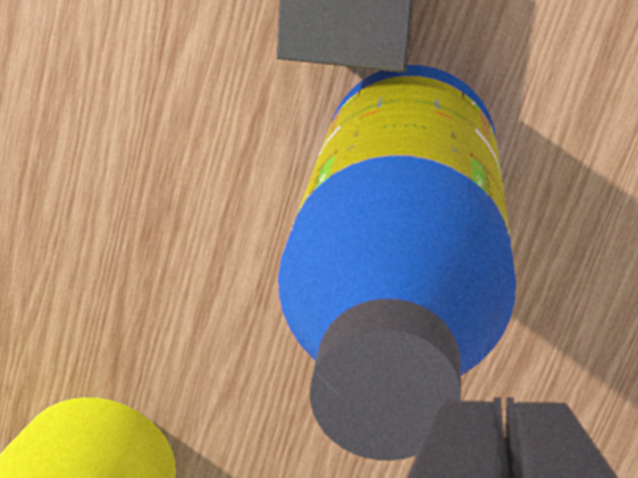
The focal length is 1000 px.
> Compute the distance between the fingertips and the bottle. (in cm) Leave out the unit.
6.2
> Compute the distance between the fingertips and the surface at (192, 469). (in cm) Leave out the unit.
26.1
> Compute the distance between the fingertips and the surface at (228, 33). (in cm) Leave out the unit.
20.6
